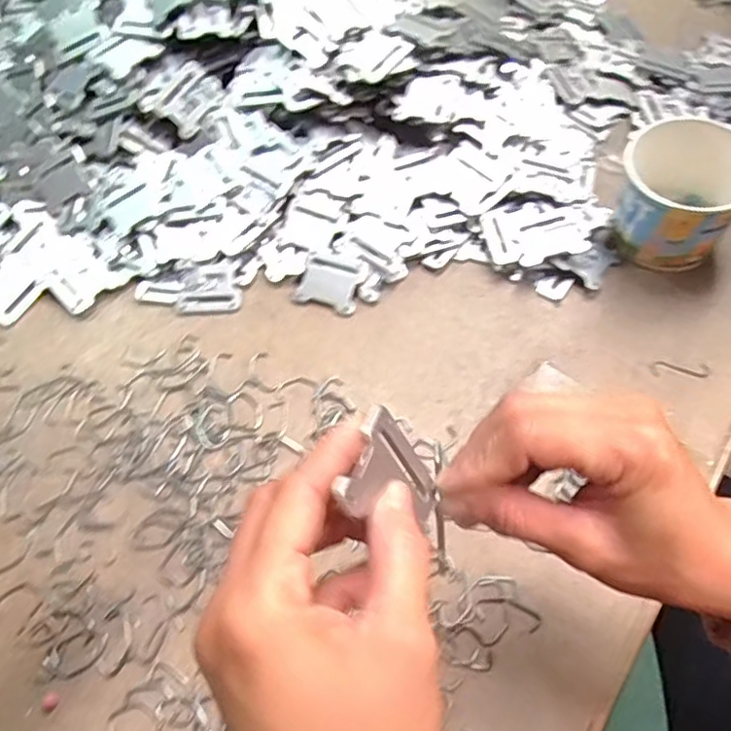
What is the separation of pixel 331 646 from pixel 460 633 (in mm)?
218

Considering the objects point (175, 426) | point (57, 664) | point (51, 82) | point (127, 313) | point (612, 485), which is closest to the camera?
point (612, 485)

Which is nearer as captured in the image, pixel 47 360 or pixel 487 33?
pixel 47 360

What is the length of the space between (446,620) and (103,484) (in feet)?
0.799

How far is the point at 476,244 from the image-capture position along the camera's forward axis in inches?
19.45

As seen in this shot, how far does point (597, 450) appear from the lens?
0.698 feet

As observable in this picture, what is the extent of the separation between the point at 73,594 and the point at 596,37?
2.160 feet

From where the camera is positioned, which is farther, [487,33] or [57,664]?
[487,33]

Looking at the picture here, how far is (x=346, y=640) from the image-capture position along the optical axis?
0.170 meters

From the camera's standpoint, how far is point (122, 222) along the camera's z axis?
1.656 feet

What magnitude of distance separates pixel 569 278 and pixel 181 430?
1.019 feet

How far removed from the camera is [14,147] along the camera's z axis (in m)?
0.543

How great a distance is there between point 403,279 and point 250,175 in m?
0.152

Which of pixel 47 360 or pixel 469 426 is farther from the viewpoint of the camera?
pixel 47 360

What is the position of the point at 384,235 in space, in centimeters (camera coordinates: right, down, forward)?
(1.5, -10.3, 49.1)

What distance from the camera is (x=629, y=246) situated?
0.476 metres

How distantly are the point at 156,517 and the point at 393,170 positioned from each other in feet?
1.054

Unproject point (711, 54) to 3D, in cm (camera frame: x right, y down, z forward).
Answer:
(33.3, -29.9, 59.3)

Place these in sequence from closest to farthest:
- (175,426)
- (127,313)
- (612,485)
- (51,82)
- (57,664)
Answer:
1. (612,485)
2. (57,664)
3. (175,426)
4. (127,313)
5. (51,82)

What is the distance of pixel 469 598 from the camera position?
36.9 cm

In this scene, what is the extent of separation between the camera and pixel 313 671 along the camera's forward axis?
16.1cm

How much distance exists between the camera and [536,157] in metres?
0.510

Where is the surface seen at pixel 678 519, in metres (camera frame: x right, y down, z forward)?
(0.108, 0.053, 0.212)
